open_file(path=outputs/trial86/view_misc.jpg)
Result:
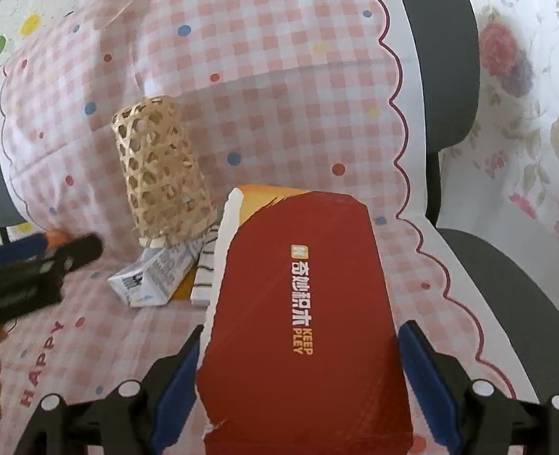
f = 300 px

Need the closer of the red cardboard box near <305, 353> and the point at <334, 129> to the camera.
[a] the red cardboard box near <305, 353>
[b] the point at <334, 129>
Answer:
a
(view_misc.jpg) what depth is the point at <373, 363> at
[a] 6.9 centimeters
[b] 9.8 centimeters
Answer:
b
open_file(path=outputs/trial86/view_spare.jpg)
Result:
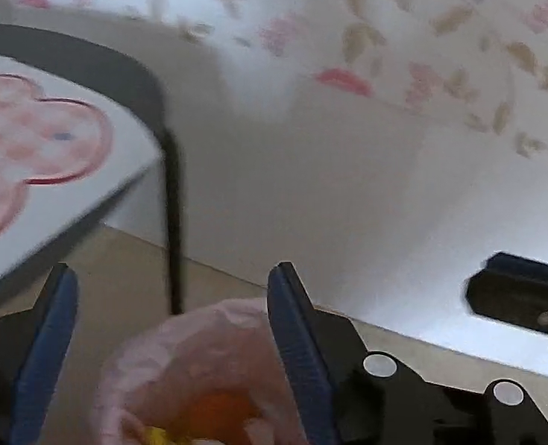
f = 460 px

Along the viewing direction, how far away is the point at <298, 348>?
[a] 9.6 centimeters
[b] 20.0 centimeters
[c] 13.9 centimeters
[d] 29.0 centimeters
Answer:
a
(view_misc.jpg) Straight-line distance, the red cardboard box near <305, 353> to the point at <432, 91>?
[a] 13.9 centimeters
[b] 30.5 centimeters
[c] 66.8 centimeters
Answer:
b
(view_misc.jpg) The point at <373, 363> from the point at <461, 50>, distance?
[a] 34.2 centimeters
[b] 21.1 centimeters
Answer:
a
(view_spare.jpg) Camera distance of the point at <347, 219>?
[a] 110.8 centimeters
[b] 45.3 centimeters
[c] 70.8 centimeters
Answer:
c
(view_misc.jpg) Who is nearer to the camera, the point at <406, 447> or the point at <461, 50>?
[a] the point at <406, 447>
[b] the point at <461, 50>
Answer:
a
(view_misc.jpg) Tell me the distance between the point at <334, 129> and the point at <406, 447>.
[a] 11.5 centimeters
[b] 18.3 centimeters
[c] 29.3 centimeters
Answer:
c
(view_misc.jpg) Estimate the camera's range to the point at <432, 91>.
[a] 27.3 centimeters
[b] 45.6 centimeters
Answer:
a
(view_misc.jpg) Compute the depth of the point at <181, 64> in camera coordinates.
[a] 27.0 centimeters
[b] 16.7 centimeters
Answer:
a
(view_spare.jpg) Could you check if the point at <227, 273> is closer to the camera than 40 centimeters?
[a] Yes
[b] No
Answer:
b
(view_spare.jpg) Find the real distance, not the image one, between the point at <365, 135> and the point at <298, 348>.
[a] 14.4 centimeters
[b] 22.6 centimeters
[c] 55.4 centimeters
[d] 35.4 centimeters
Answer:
c
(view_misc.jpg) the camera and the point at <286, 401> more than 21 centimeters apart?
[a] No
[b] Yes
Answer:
a
